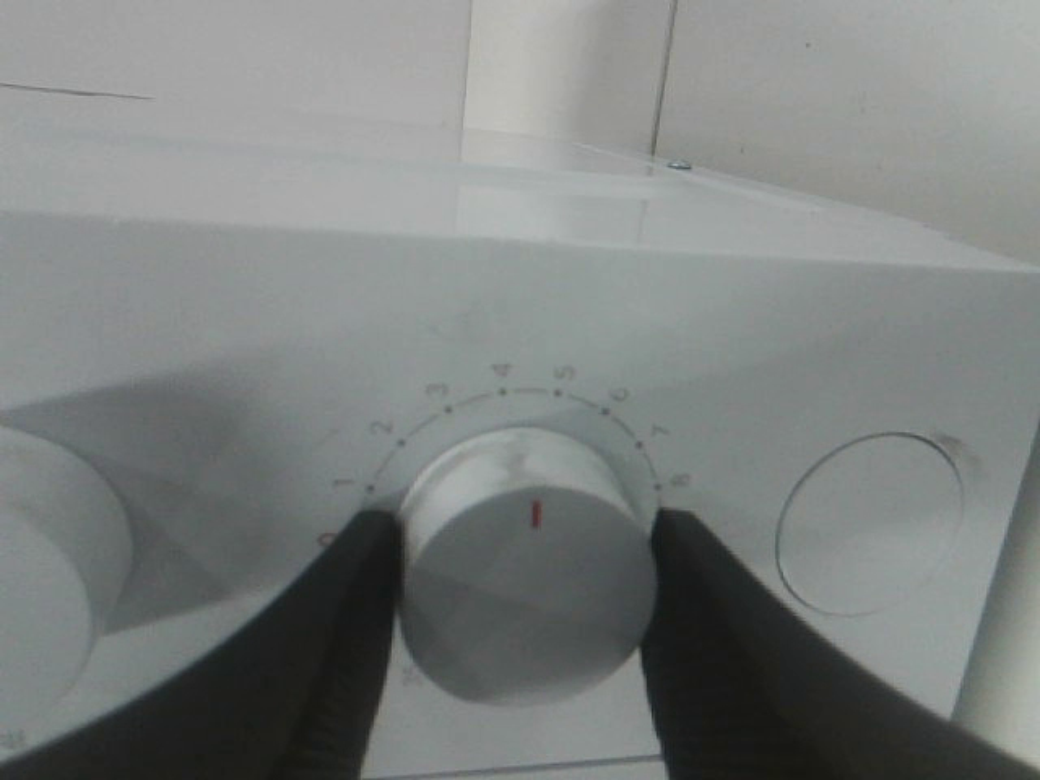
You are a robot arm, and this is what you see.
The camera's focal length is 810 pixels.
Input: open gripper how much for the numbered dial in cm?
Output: 3.4
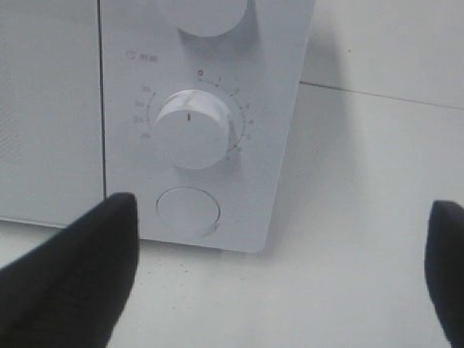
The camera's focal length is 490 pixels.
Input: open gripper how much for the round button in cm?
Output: 3.3
